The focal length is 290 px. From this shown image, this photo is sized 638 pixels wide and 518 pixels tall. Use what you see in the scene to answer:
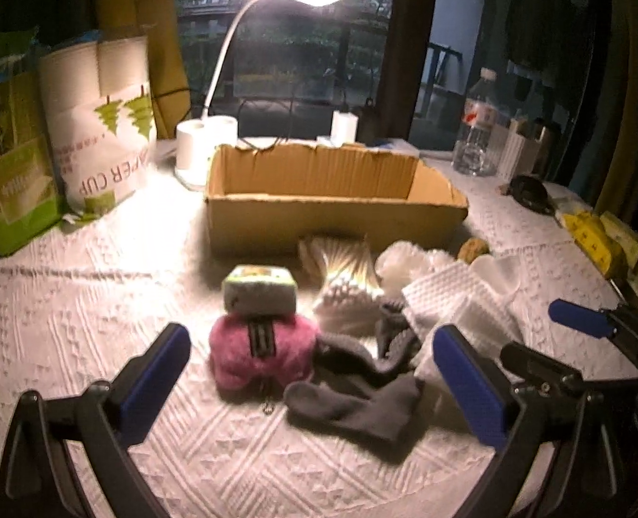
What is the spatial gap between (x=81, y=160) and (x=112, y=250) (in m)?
0.112

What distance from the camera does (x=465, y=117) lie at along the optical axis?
0.473 meters

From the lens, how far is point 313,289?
0.252 metres

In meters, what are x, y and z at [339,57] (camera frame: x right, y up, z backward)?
(0.047, 0.428, -0.515)

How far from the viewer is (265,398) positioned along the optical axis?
0.570 ft

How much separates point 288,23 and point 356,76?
19.5cm

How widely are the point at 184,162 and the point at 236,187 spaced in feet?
0.324

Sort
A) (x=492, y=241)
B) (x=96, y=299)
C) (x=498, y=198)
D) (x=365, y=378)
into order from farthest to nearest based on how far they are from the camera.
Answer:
(x=498, y=198), (x=492, y=241), (x=96, y=299), (x=365, y=378)

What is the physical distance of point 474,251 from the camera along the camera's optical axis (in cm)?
22.0

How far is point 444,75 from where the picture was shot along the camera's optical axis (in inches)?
72.75

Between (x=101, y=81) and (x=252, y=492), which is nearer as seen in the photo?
(x=252, y=492)

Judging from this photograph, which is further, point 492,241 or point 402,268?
point 492,241

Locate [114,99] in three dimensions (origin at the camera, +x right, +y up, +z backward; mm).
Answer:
(-226, 175, -229)

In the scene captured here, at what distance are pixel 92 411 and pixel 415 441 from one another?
182 mm

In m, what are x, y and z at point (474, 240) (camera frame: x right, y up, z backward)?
(0.134, 0.014, -0.226)

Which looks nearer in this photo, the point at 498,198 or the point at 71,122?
the point at 71,122

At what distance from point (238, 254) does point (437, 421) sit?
0.220 m

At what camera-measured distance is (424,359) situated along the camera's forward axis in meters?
0.171

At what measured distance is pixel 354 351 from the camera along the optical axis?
178 mm

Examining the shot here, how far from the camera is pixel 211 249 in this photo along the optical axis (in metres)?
0.257

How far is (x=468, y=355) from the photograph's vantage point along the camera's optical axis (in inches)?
3.43

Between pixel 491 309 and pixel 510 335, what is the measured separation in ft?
0.083

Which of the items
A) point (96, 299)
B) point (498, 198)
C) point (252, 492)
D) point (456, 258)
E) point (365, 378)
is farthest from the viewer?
point (498, 198)
